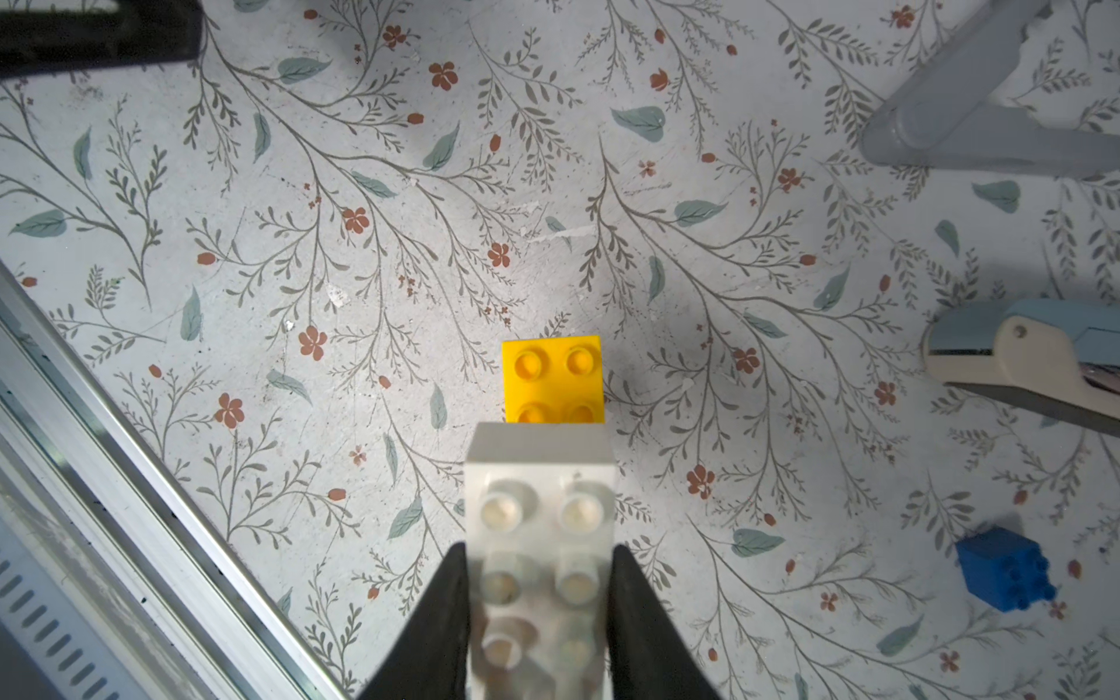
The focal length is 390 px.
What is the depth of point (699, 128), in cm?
23.9
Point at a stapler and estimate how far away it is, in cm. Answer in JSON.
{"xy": [982, 358], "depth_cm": 21.2}
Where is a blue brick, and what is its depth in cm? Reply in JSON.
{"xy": [1005, 564], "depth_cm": 23.1}
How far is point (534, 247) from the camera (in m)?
0.239
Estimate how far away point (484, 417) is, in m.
0.241
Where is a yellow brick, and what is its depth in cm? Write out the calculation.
Location: (550, 368)
Edges: (504, 384), (602, 379)
Apparent span = √((602 - 504)² + (384 - 379)²) = 98 px
Real span ≈ 3.2 cm
Distance from the camera = focal length · real span / apparent span = 390 · 3.2 / 98 = 12.7 cm
